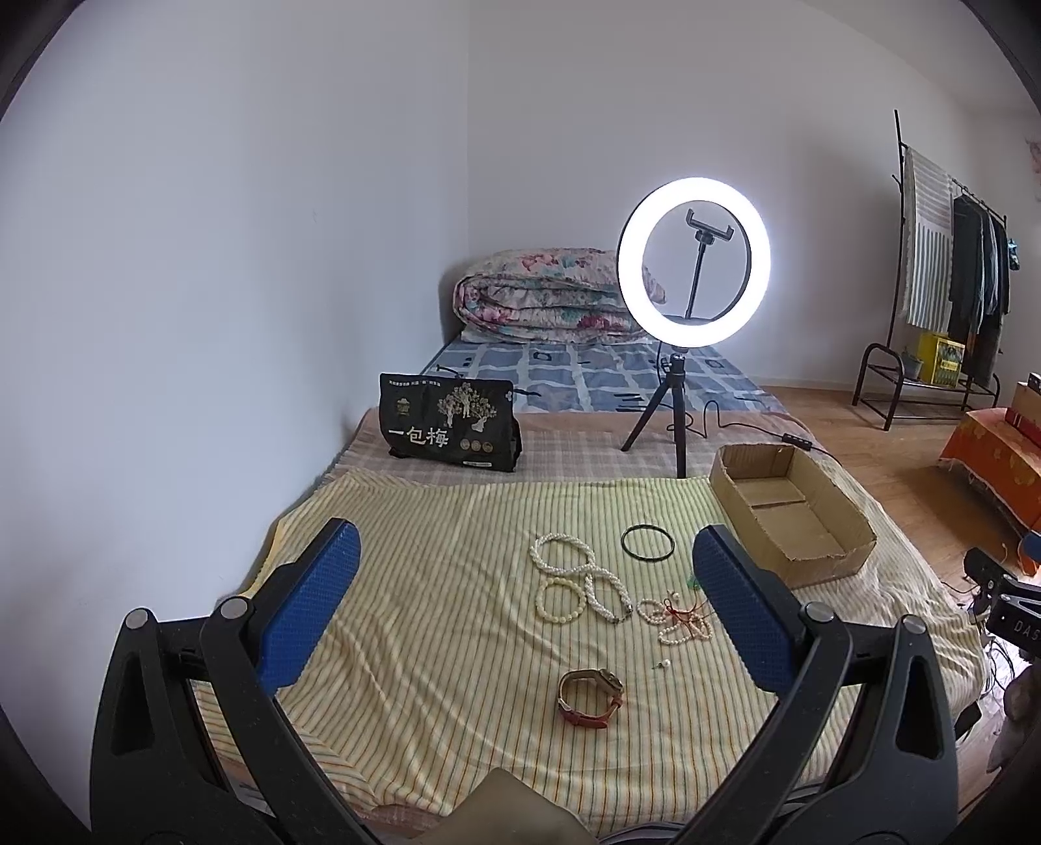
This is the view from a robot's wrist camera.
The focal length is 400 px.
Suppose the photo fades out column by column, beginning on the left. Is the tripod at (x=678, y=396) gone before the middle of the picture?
no
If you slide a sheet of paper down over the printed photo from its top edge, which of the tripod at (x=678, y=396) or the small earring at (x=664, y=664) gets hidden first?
the tripod
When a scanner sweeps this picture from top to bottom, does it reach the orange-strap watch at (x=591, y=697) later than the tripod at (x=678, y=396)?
yes
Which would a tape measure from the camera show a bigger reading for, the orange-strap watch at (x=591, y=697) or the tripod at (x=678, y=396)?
the tripod
